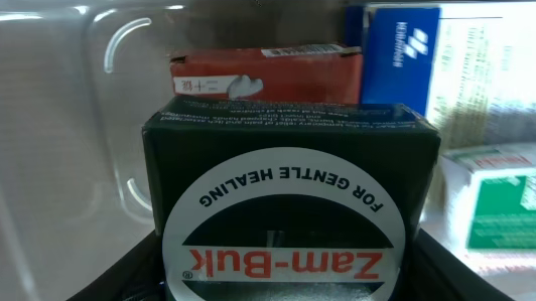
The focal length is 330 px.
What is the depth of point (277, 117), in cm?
7.4
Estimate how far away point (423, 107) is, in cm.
13.4
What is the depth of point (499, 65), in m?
0.13
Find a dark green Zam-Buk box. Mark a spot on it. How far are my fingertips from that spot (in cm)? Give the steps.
Where the fingertips would meet: at (273, 240), depth ≈ 9.5 cm
Dark green Zam-Buk box: at (288, 182), depth ≈ 6.8 cm
Forward = object depth − fingertip depth = 6.8 − 9.5 = -2.7 cm
Right of the fingertips ≈ 0.3 cm
Down from the fingertips ≈ -2.2 cm
Straight-line distance = √(forward² + right² + down²) = √((-2.7)² + 0.3² + (-2.2)²) = 3.5 cm
